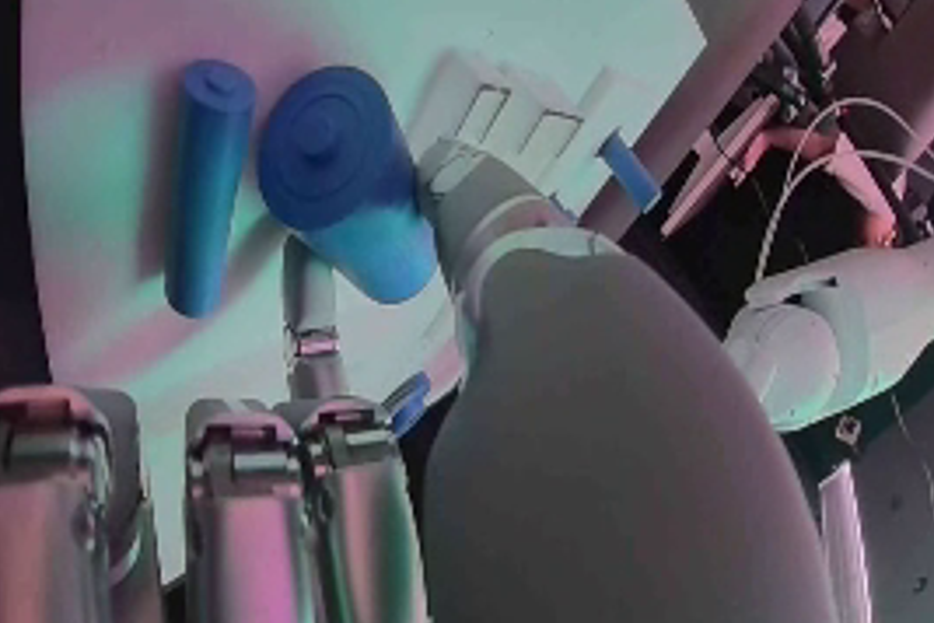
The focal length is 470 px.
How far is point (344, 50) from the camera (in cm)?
10.3
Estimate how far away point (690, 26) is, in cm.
23.9
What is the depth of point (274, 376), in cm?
19.3
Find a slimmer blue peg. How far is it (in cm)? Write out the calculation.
Pixel: (208, 183)
Opposite edges: (199, 317), (219, 59)
Span in the image = √((219 − 199)² + (317 − 59)²) = 259 px
True span ≈ 5.0 cm
Distance = focal length × true span / span in the image = 470 × 5.0 / 259 = 9.1 cm
